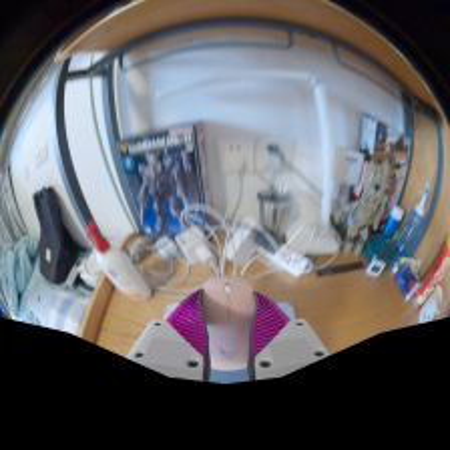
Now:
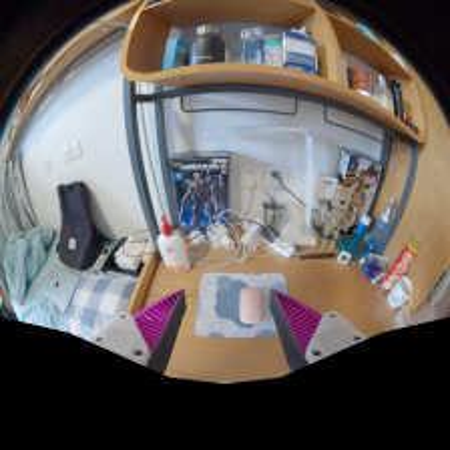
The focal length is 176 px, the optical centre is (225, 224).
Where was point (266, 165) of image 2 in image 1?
[258, 137]
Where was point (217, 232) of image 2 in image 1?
[189, 240]
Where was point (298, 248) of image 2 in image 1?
[313, 259]
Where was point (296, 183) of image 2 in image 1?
[305, 162]
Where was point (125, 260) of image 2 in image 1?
[88, 277]
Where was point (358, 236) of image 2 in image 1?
[387, 234]
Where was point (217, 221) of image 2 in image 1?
[191, 225]
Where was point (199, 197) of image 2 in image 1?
[160, 191]
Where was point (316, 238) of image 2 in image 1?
[337, 241]
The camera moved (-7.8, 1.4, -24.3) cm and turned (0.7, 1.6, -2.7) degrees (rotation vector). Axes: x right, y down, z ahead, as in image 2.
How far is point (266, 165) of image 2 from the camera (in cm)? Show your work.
Same point in image 1: (258, 137)
Lens distortion: too large to triangulate
Depth ≈ 66.9 cm
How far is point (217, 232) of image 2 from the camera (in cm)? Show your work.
Same point in image 1: (189, 240)
Lens distortion: small
With the camera's turn undone = (189, 240) rotated by (-0.7, -1.6, 2.7) degrees = (183, 240)
Parallax in x = 183 - 217 = -34 px
Pixels from centre = 183 - 225 = -42 px
Depth = (focal length × move right - pixels from centre × move ahead) / parallax = (176 × (-7.8) - (-42) × (-24.3)) / (-34) = (-1372.8 - 1020.6) / (-34) = -2393.4 / (-34) = 70.4 cm
